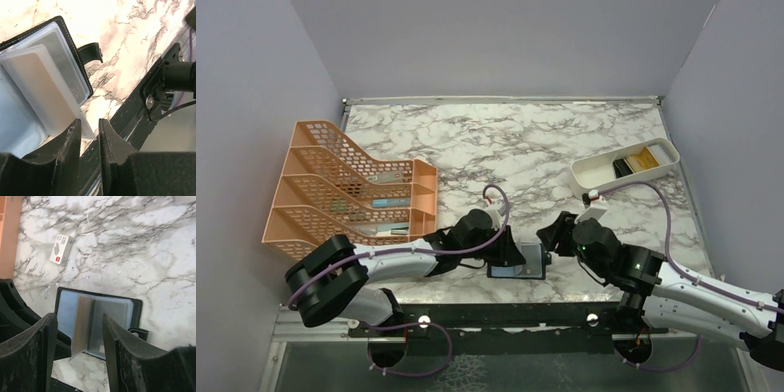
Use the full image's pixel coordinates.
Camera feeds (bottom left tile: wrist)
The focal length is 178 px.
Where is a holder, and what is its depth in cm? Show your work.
Pixel: (76, 318)
Edges: (91, 354), (100, 293)
Apparent size = sqrt((100 - 91)**2 + (354 - 293)**2) = 62 px
True size ~ 10.0 cm
Distance from the camera = focal length * true size / apparent size = 178 * 10.0 / 62 = 28.7 cm
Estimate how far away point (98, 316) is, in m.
0.280
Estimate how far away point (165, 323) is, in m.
0.241
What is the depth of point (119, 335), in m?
0.095
